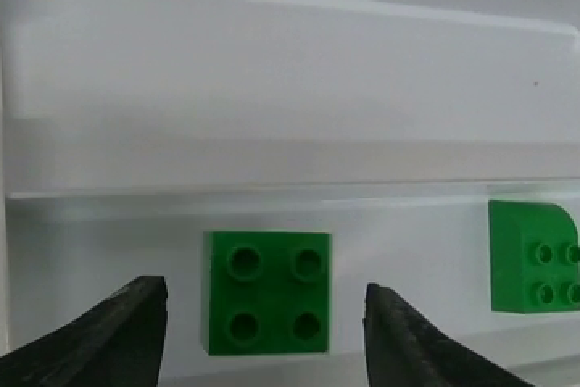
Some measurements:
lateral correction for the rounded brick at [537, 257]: 4.1 inches right
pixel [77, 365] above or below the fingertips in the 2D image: below
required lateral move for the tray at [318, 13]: right
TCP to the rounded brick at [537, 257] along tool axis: 2.7 inches
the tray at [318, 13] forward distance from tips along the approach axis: 5.4 inches
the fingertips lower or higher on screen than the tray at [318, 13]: lower
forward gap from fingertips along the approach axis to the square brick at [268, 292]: 1.3 inches
